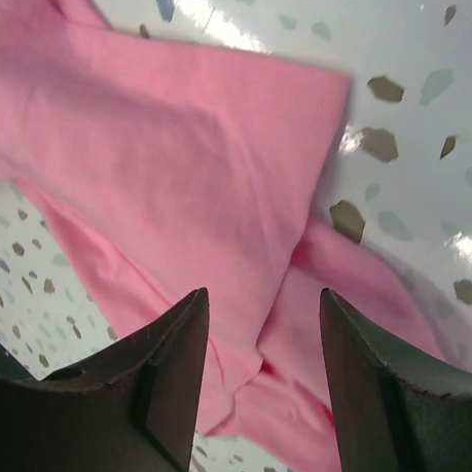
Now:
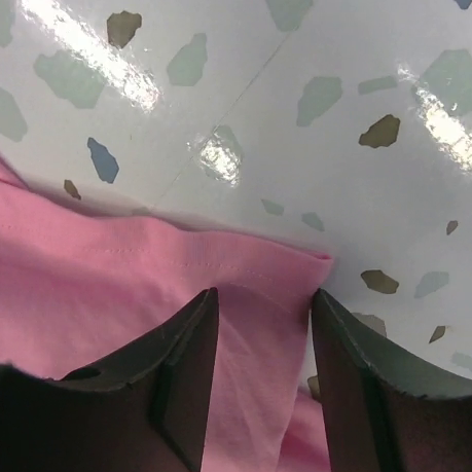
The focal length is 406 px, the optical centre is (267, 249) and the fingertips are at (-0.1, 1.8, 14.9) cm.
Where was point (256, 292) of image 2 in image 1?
[280, 112]
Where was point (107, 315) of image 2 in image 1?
[161, 127]
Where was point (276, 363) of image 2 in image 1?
[296, 181]
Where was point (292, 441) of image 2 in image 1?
[302, 256]
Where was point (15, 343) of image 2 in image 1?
[97, 144]
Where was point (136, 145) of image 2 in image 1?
out of view
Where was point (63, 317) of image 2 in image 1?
[130, 127]
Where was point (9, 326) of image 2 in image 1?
[94, 133]
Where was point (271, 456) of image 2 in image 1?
[282, 260]
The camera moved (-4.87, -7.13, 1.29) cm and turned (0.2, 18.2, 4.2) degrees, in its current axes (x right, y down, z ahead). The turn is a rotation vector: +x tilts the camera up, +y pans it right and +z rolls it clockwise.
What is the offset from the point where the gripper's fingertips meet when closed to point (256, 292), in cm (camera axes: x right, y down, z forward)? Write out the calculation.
Same point in image 1: (280, 112)
Lens distortion: small
Corrected for the turn = (280, 112) rotated by (-0.2, -18.2, -4.2) degrees = (137, 112)
Shift in y = 112 − 292 = -180 px
Pixels from centre = 112 − 249 = -137 px
Depth = (focal length × move down − pixels from centre × move ahead) / shift = (406 × (-7.13) − (-137) × 1.29) / (-180) = (-2894.78 − (-176.73)) / (-180) = -2718.05 / (-180) = 15.1 cm
Right of the camera = (x − centre x) × depth / focal length = (256 − 267) × 15.1 / 406 = -0.4 cm
Down from the camera = (y − centre y) × depth / focal length = (292 − 249) × 15.1 / 406 = 1.6 cm
Offset = (right, down, depth) − fingertips = (-0.4, 1.6, 15.1) − (-0.1, 1.8, 14.9) = (-0.3, -0.2, 0.2) cm
Between the fingers? yes
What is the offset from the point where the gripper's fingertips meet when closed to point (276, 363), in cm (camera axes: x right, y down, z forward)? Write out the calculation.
Same point in image 1: (296, 181)
Lens distortion: small
Corrected for the turn = (296, 181) rotated by (-0.2, -18.2, -4.2) degrees = (160, 183)
Shift in y = 183 − 363 = -180 px
Pixels from centre = 183 − 249 = -66 px
Depth = (focal length × move down − pixels from centre × move ahead) / shift = (406 × (-7.13) − (-66) × 1.29) / (-180) = (-2894.78 − (-85.14)) / (-180) = -2809.64 / (-180) = 15.6 cm
Right of the camera = (x − centre x) × depth / focal length = (276 − 267) × 15.6 / 406 = 0.3 cm
Down from the camera = (y − centre y) × depth / focal length = (363 − 249) × 15.6 / 406 = 4.4 cm
Offset = (right, down, depth) − fingertips = (0.3, 4.4, 15.6) − (-0.1, 1.8, 14.9) = (0.4, 2.6, 0.7) cm
Between the fingers? no
